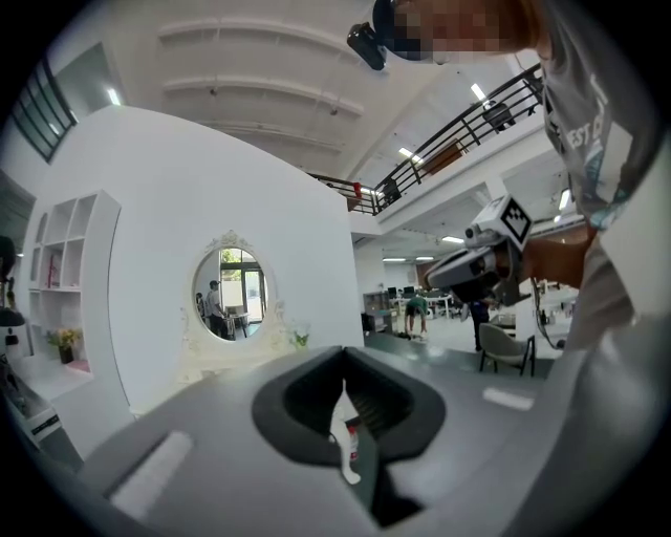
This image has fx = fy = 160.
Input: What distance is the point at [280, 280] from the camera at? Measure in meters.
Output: 0.98
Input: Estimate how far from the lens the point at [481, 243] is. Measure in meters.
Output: 0.20
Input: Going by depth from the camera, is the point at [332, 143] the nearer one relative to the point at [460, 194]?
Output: nope
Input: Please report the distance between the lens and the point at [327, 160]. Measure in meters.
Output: 4.92
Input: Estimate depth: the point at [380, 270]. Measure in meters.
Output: 4.67
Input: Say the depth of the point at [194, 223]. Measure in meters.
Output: 0.78
